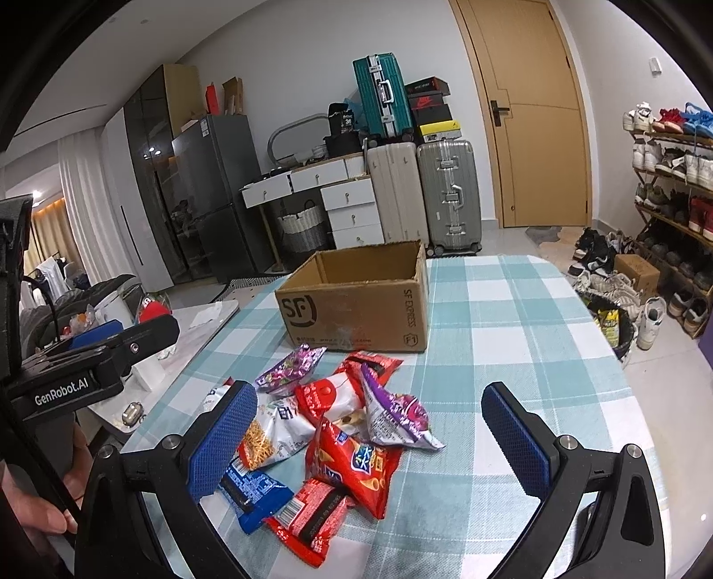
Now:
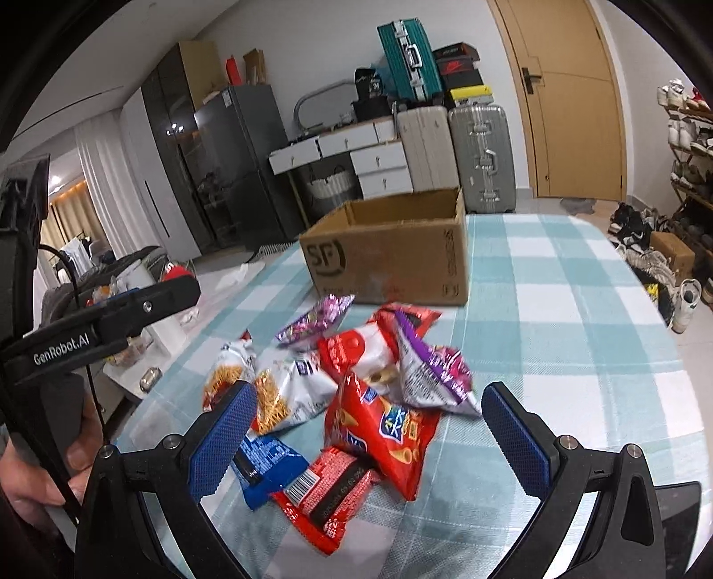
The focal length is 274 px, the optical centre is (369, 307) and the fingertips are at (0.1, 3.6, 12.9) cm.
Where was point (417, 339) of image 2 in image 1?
[380, 389]
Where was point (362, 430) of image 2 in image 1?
[337, 464]
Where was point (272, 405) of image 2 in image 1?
[259, 445]
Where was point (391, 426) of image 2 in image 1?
[360, 461]
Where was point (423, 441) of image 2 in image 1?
[388, 472]
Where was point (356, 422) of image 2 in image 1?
[332, 458]
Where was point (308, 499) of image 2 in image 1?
[296, 522]
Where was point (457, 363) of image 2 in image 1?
[414, 408]
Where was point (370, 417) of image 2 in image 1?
[343, 455]
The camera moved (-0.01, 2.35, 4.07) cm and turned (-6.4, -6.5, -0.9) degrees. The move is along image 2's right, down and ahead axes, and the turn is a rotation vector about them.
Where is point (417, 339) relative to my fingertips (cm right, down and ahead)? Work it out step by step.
Match in image 1: (380, 389)
Lens distortion: too large to triangulate
Depth by eye ≈ 19.8 cm
Right of the camera = (x - centre x) · depth / focal length = (417 - 369) · 19.8 / 274 = 3.5 cm
Down from the camera = (y - centre y) · depth / focal length = (339 - 307) · 19.8 / 274 = 2.3 cm
From the fingertips = (right, down, depth) - fingertips = (3.5, 2.3, 19.8) - (0.1, 3.6, 12.9) = (3.4, -1.3, 6.9) cm
Is that point where the fingertips would close? no
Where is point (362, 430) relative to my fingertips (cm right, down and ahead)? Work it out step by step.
Match in image 1: (337, 464)
Lens distortion: too large to triangulate
Depth by eye ≈ 16.4 cm
Right of the camera ≈ -0.5 cm
Down from the camera ≈ 7.9 cm
From the fingertips = (right, down, depth) - fingertips = (-0.5, 7.9, 16.4) - (0.1, 3.6, 12.9) = (-0.6, 4.3, 3.5) cm
Is that point where the fingertips would close? no
